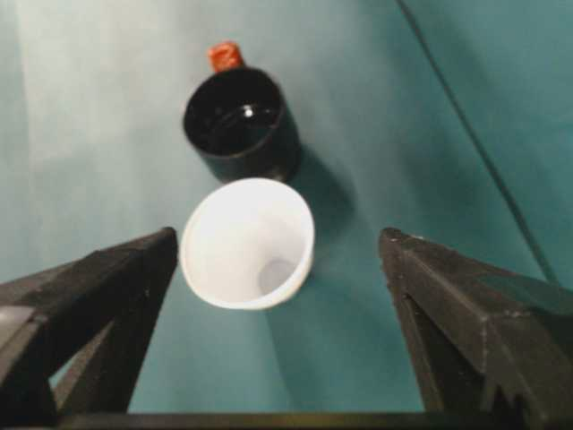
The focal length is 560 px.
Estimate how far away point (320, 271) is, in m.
0.381
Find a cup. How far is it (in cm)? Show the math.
Position in the image: (239, 125)
Edge pixels: (207, 79), (284, 180)
Size in the image = sqrt((284 - 207)**2 + (180 - 79)**2) = 127 px
Actual size ~ 8.9 cm
Depth = focal length * actual size / size in the image = 560 * 8.9 / 127 = 39.2 cm
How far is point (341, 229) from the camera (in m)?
0.389
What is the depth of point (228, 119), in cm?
42.5
